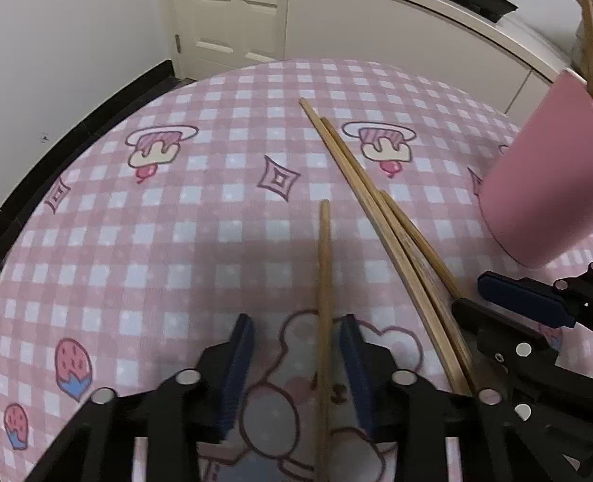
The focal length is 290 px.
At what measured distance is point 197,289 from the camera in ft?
0.427

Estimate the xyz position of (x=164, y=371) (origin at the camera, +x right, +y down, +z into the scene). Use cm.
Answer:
(-5.8, 5.7, 11.1)

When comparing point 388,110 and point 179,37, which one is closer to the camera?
point 388,110

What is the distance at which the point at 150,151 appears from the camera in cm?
17.0

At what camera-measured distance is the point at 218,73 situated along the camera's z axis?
1226 mm

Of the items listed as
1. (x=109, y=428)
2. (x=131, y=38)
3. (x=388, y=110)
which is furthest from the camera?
(x=131, y=38)

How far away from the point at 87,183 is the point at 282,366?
0.538 feet

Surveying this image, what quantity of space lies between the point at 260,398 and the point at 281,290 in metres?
0.049

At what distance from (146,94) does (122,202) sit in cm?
151.6

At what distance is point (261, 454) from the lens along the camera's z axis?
9.8 cm

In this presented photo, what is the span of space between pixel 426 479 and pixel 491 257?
14.8 centimetres

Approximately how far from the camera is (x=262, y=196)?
0.157 m

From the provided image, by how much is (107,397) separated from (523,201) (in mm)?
205

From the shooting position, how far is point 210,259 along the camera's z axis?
138mm

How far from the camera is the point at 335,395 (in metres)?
0.112

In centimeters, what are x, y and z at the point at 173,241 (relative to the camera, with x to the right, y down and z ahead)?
(-6.2, 0.0, 14.1)

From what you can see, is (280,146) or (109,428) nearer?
(109,428)

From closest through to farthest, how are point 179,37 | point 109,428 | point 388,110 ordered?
1. point 109,428
2. point 388,110
3. point 179,37

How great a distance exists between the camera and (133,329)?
0.387 ft

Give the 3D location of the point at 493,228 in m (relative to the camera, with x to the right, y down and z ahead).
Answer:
(0.124, -0.009, 0.156)

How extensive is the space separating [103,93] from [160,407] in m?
1.534

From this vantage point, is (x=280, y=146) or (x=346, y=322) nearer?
(x=346, y=322)

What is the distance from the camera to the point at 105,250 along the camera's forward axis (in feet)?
0.444
